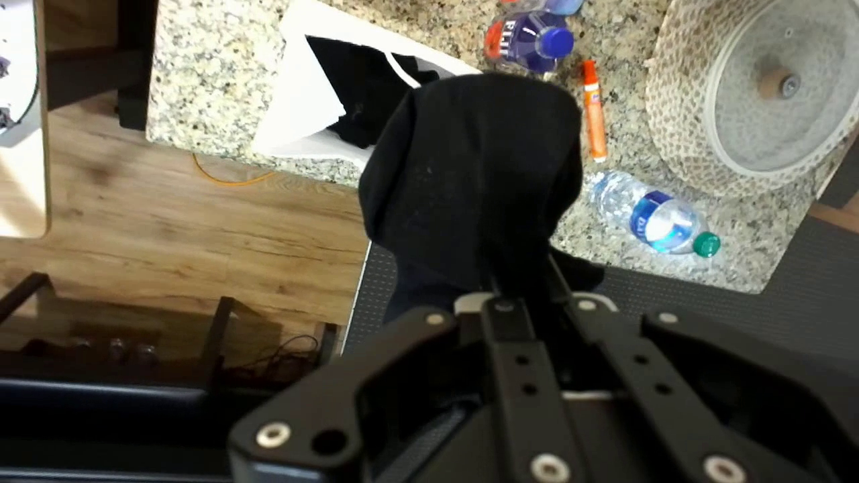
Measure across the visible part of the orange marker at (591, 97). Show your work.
True size ~ 12.9 cm
Edge pixels: (587, 60), (600, 162)
Size in the image = sqrt((600 - 587)**2 + (162 - 60)**2) = 103 px
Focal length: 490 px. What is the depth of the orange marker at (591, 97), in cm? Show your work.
Distance = focal length * true size / size in the image = 490 * 12.9 / 103 = 61.4 cm
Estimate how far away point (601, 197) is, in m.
0.670
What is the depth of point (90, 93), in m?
0.936
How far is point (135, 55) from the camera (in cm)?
117.3
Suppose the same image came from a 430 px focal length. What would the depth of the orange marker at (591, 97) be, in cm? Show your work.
Distance = focal length * true size / size in the image = 430 * 12.9 / 103 = 53.9 cm
